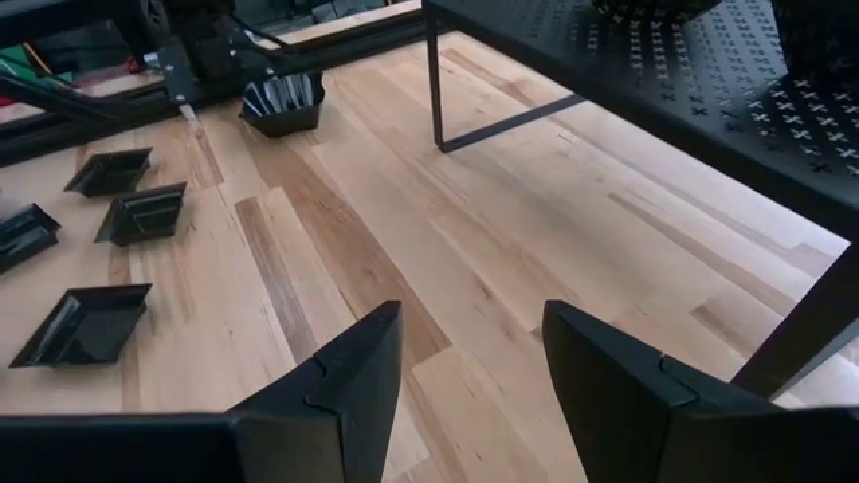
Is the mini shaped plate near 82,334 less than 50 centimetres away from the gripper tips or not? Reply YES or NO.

YES.

